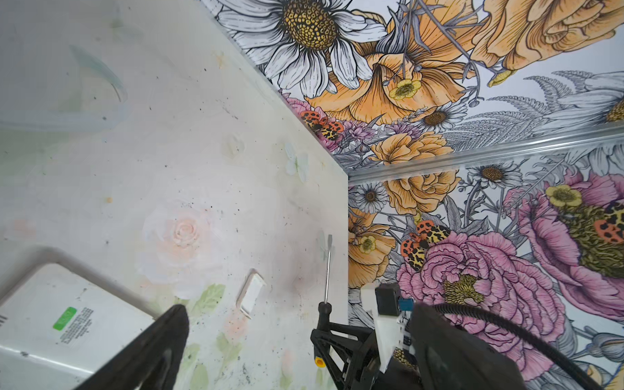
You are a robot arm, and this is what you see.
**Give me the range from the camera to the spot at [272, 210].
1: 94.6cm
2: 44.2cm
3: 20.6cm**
2: 44.2cm

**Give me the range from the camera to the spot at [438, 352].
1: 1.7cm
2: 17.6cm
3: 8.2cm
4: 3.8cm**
3: 8.2cm

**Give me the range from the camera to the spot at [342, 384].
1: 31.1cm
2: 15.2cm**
1: 31.1cm

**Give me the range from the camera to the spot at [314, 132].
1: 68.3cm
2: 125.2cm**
1: 68.3cm

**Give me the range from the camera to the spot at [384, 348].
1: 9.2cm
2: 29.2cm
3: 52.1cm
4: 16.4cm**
2: 29.2cm

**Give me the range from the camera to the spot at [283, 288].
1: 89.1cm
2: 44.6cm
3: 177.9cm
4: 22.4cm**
2: 44.6cm

